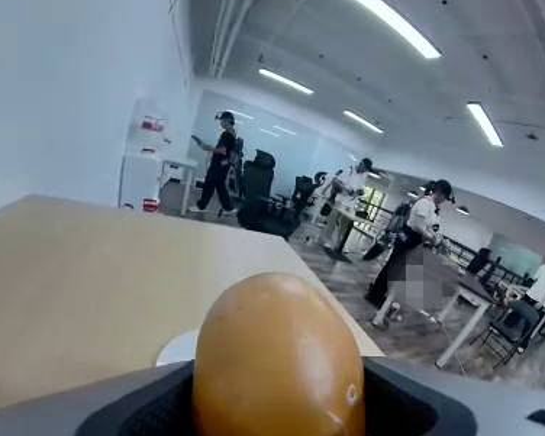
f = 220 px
[request] Which of these is closer to the viewer: the spot at pixel 199,316 or the orange near 277,391? Return JSON.
[reply] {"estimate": "orange near 277,391"}
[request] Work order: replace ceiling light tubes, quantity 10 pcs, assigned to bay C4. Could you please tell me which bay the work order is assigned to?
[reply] Bay C4
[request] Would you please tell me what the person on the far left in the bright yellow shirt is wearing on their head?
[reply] The person on the far left is wearing a dark cap, but their shirt is black rather than yellow.
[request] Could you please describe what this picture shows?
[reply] A rounded, orange-brown, fruit-like object is held close to the camera by a dark gripper beside a light wooden table, with several people, desks and office chairs in a bright room behind it.
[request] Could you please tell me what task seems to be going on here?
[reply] The gripper seems to be picking up or placing a rounded, fruit-like object at a table.
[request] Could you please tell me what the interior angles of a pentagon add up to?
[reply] 540 degrees
